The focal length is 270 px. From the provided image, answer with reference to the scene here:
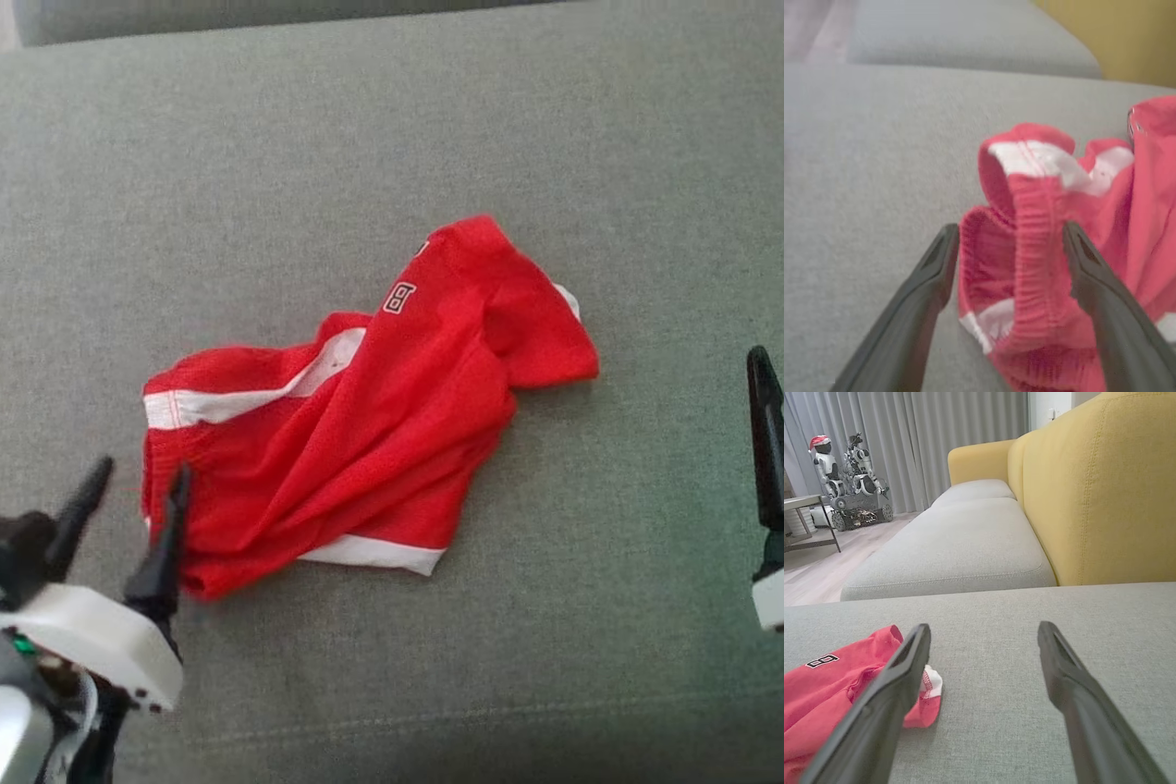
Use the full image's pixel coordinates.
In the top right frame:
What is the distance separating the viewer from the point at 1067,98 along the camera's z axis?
33.5 cm

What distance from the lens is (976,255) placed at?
0.149 metres

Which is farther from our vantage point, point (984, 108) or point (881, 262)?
point (984, 108)

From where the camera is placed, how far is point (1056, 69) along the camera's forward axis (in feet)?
1.896

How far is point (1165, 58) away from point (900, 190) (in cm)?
67.3

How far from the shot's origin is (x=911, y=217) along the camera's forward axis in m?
0.184

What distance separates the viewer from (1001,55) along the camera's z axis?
546 mm

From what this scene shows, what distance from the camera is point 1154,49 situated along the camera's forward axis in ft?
1.825

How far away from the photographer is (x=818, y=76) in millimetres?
313

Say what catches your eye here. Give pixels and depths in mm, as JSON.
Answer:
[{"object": "elastic waistband", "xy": [1031, 272], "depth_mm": 100}]

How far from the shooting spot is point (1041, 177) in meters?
0.107

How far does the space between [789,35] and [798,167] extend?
1548 mm

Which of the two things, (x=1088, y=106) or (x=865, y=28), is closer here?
(x=1088, y=106)

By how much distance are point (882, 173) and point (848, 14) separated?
1.912m

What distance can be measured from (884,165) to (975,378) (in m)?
0.160

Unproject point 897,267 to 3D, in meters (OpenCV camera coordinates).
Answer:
(-0.049, 0.042, 0.161)

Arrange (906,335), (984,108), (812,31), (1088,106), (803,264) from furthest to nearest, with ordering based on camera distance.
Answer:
(812,31)
(1088,106)
(984,108)
(803,264)
(906,335)

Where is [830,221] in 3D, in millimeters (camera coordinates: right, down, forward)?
(-95, 16, 178)
